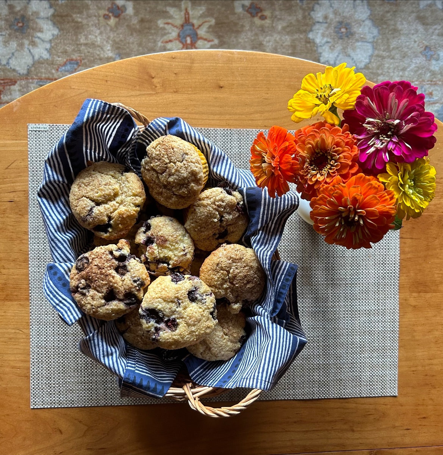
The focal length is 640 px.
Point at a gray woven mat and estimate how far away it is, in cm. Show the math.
Pixel: (323, 302)
Endpoints: (31, 302), (396, 318)
Apparent span = sqrt((396 - 31)^2 + (318 - 302)^2) = 365 px
Real span: about 47.8 cm
Distance = focal length * real span / apparent span = 640 * 47.8 / 365 = 83.8 cm
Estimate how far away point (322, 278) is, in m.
0.836
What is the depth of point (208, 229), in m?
0.733
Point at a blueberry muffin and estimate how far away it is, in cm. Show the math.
Pixel: (108, 281)
Endpoints: (77, 302), (140, 261)
Apparent span = sqrt((140 - 77)^2 + (302 - 261)^2) = 75 px
Real span: about 8.2 cm
Distance = focal length * real span / apparent span = 640 * 8.2 / 75 = 70.0 cm
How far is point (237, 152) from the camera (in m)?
0.824
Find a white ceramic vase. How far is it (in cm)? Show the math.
Pixel: (304, 209)
Endpoints: (298, 193), (311, 225)
Apparent span = sqrt((311 - 298)^2 + (225 - 193)^2) = 35 px
Real span: about 4.3 cm
Distance = focal length * real span / apparent span = 640 * 4.3 / 35 = 78.6 cm
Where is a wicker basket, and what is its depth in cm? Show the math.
Pixel: (183, 380)
Endpoints: (133, 109), (213, 416)
Apparent span = sqrt((213 - 133)^2 + (416 - 109)^2) = 317 px
Real span: about 35.6 cm
Distance = focal length * real span / apparent span = 640 * 35.6 / 317 = 71.9 cm
